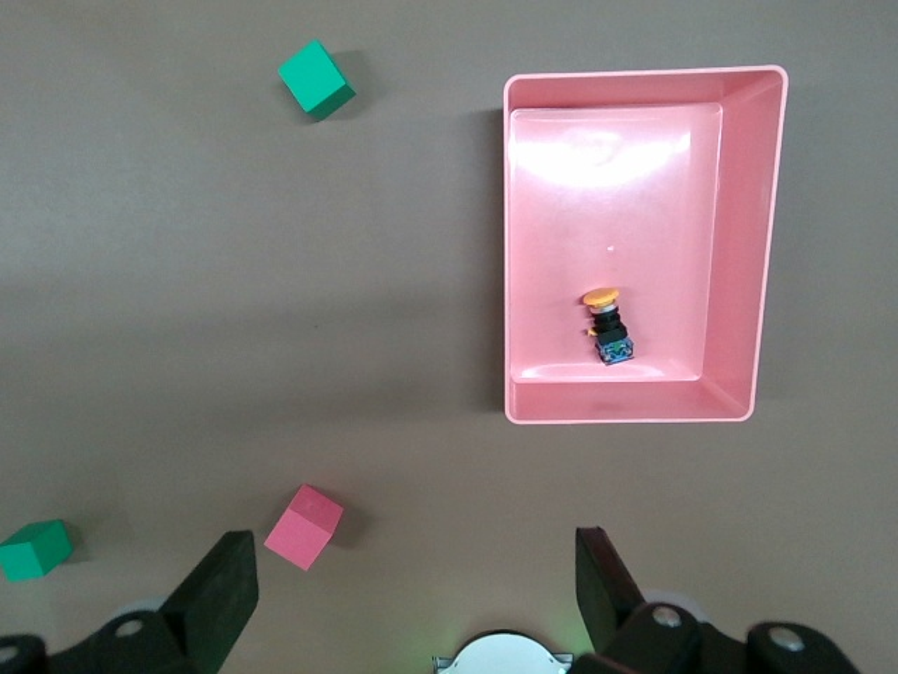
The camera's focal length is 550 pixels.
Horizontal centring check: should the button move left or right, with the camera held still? Left
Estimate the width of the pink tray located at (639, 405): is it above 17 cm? Yes
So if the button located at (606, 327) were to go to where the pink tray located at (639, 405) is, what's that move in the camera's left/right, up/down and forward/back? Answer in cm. 2.9 cm right, 8.1 cm down and 1.7 cm back
